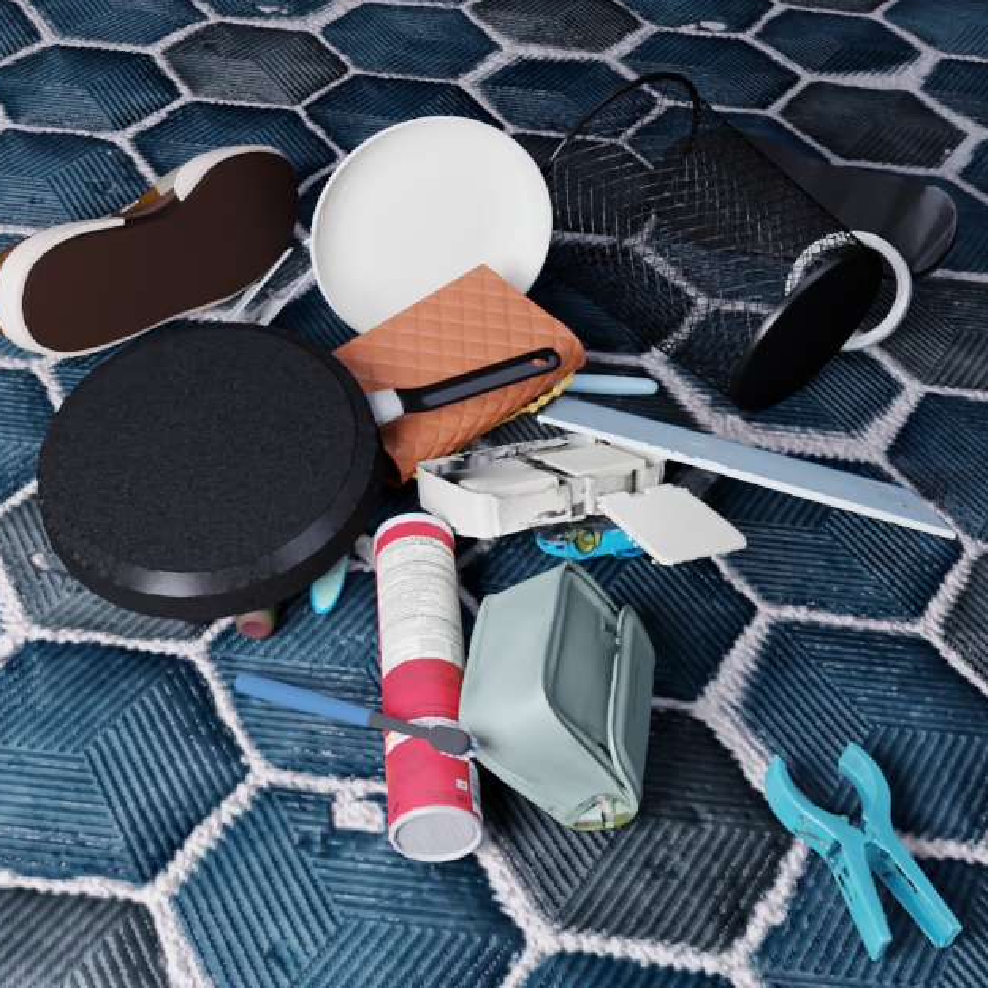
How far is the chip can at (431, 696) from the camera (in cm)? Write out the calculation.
Edge pixels: (418, 512), (435, 863)
True span parallel to the image plane ≈ 20.4 cm
Span in pixels = √((435 - 418)² + (863 - 512)²) = 351 px
Focal length ≈ 1450 px
Depth = focal length · true span / span in pixels = 1450 · 20.4 / 351 = 84.3 cm
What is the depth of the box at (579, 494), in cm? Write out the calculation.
Edge pixels: (418, 492), (745, 538)
True span parallel to the image plane ≈ 20.7 cm
Span in pixels = √((745 - 418)² + (538 - 492)²) = 330 px
Depth = focal length · true span / span in pixels = 1450 · 20.7 / 330 = 91.0 cm
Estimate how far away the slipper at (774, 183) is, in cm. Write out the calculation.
Edge pixels: (656, 167), (949, 251)
True span parallel to the image plane ≈ 25.7 cm
Span in pixels = √((949 - 656)² + (251 - 167)²) = 305 px
Depth = focal length · true span / span in pixels = 1450 · 25.7 / 305 = 122.2 cm
